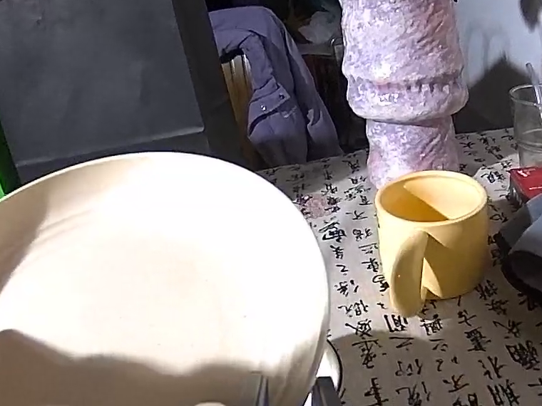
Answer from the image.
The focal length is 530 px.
The horizontal direction the purple vase must move in the image to reach the black paper bag at x=101, y=61 is left.
To place the black paper bag at x=101, y=61 at the yellow cup, the robot would have to move it horizontally to the right in the image.
Looking at the image, the yellow cup is positioned relative to the black paper bag at x=101, y=61 in this vertical direction: down.
Sliding the yellow cup over to the purple vase would move it in the image in this vertical direction: up.
